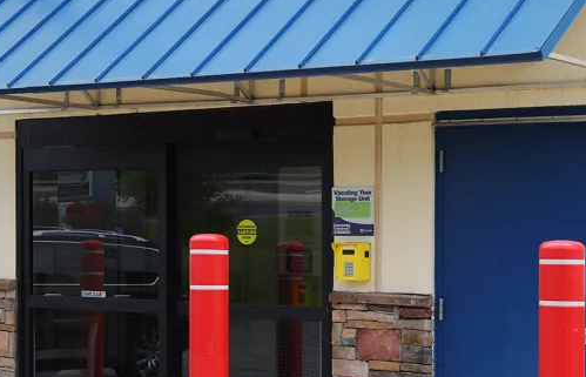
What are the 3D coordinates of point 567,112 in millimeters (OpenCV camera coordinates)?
(1584, -438, 7790)

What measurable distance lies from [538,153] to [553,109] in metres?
0.27

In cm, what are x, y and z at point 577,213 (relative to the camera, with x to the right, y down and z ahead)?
(164, 14, 777)

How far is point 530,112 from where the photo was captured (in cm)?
792

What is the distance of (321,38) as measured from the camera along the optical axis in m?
7.56

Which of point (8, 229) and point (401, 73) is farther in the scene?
point (8, 229)

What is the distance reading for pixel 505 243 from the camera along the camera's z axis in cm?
802

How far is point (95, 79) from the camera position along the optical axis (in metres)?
8.15

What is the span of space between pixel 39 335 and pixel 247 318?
1893 mm

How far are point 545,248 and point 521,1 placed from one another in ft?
5.19

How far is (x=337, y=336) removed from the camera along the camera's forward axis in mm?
8443

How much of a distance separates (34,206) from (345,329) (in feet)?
9.33

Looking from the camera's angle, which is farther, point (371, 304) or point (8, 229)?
point (8, 229)

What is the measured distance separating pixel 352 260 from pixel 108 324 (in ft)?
7.08

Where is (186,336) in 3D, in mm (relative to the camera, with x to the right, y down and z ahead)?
(-748, 1036, 9262)

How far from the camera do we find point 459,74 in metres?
8.16

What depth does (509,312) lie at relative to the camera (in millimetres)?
8005

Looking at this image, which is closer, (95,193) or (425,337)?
(425,337)

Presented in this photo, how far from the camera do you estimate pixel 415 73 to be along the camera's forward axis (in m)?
8.15

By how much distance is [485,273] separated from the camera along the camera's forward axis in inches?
318

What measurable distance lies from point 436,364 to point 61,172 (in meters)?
3.28
